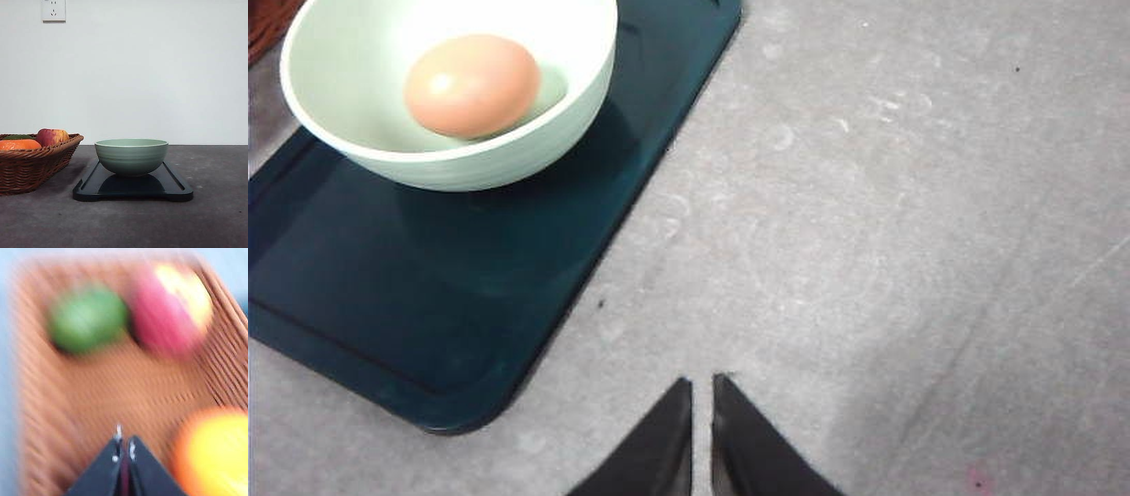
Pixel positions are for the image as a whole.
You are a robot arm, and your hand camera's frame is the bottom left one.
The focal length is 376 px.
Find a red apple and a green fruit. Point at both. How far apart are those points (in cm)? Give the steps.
Red apple: pixel (172, 308), depth ≈ 32.2 cm
Green fruit: pixel (87, 319), depth ≈ 32.5 cm
Difference in the image plane ≈ 7.4 cm
Depth difference = 32.5 − 32.2 = 0.3 cm
Straight-line distance = √(difference in the image plane² + depth difference²) = √(7.4² + 0.3²) = 7.4 cm
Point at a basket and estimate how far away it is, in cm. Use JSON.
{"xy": [92, 399], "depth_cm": 32.8}
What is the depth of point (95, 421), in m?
0.31
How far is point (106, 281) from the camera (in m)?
0.39
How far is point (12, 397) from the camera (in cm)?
33.6
